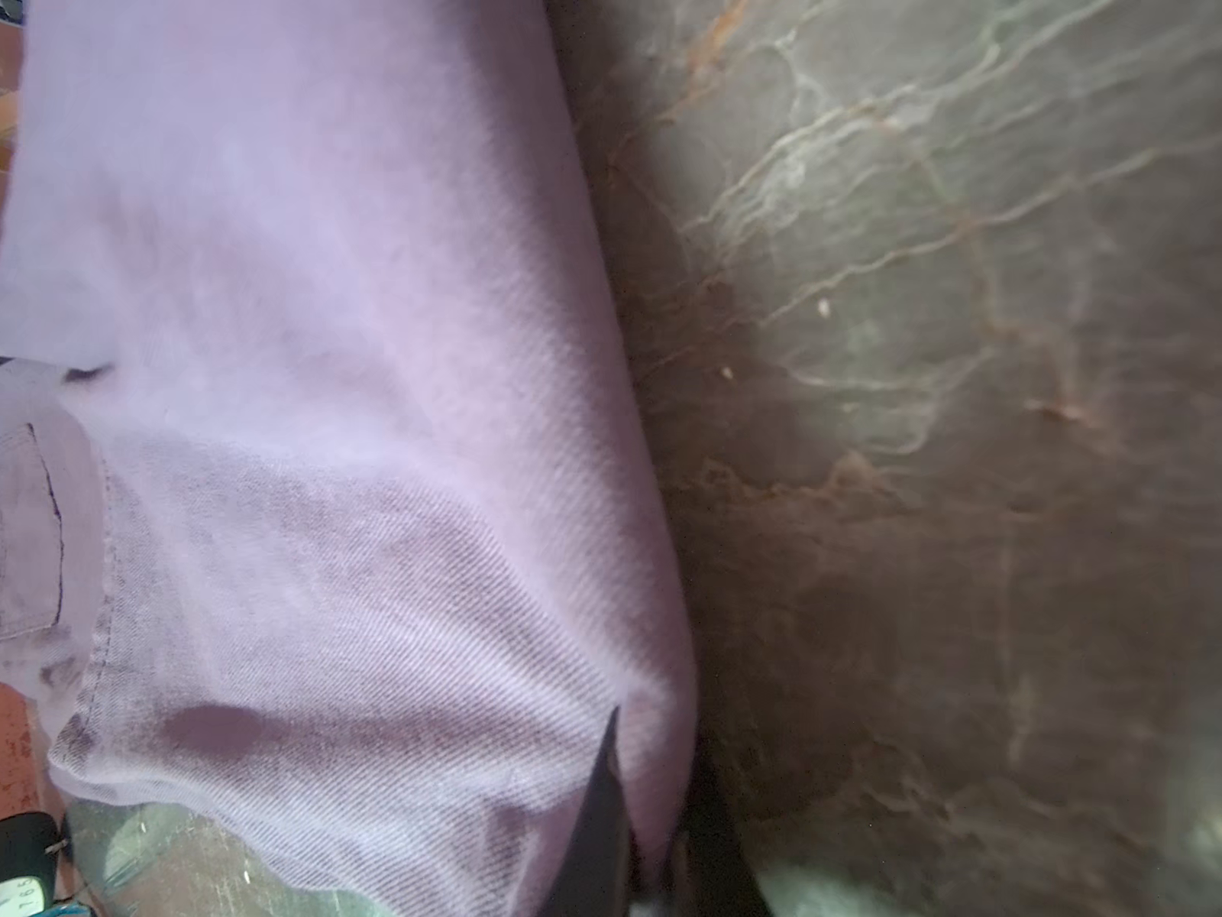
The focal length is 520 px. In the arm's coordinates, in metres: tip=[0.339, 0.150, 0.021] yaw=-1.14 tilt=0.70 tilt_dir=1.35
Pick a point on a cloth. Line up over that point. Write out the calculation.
Cloth: pixel (298, 259)
Going straight down, the gripper lands at: (664, 716)
Error right in the image ≈ -0.055 m
Error up in the image ≈ 0.082 m
Image right, in the arm's axes = (cos(yaw), sin(yaw)) = (cos(-1.14), sin(-1.14)) = (0.418, -0.909)
Image up, in the arm's axes = (-sin(yaw), cos(yaw)) = (0.909, 0.418)
Move = error right × image right + error up × image up = -0.055 × (0.418, -0.909) + 0.082 × (0.909, 0.418) = (0.052, 0.084) m
Target = tip + move = (0.339, 0.150) + (0.052, 0.084) = (0.391, 0.234) m
Length of the move = √(0.052² + 0.084²) = 0.099 m
Lined up to begin with (within 0.02 m)? 0.099 ≥ 0.02, so no
